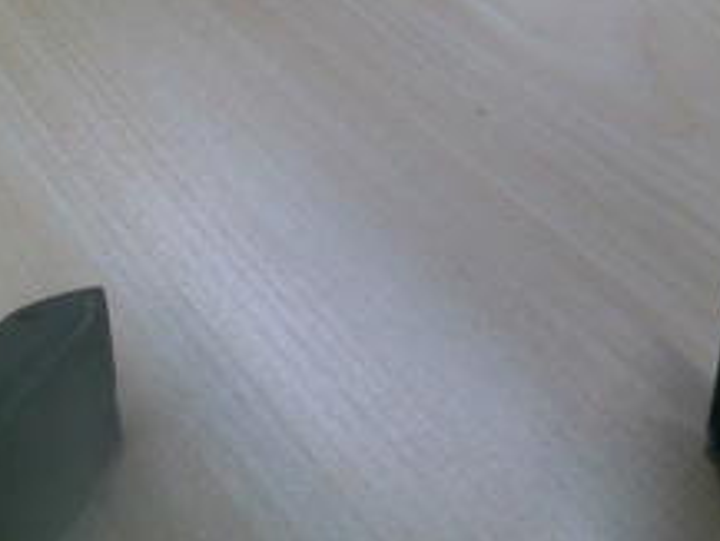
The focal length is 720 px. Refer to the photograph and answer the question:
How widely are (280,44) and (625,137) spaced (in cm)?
6.6

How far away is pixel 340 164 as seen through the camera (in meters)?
0.12

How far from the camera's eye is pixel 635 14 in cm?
14.2

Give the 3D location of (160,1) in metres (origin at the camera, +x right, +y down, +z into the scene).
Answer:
(-0.040, -0.054, 0.144)

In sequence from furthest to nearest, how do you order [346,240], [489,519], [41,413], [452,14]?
[452,14] → [346,240] → [489,519] → [41,413]

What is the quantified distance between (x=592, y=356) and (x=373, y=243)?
0.04 metres

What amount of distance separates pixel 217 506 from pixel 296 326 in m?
0.03

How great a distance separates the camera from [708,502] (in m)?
0.10

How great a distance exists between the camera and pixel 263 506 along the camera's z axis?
0.316 feet

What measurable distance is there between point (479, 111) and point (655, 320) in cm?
4.8

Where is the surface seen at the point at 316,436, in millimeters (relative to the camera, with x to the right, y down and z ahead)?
(-6, 23, 101)

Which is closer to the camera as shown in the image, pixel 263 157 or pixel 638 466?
pixel 638 466

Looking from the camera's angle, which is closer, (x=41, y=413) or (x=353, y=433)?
(x=41, y=413)

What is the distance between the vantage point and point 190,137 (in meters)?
0.13

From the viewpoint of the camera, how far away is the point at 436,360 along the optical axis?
0.350 feet

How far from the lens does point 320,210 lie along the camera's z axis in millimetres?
120

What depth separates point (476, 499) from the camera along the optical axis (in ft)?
0.32

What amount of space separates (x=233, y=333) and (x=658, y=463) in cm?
6.3

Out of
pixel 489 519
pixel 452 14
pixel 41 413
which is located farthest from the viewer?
pixel 452 14

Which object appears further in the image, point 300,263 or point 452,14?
point 452,14

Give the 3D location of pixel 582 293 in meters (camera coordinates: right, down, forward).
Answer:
(0.034, 0.004, 0.112)

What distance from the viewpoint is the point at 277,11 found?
0.14 m

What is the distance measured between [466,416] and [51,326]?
5.6cm
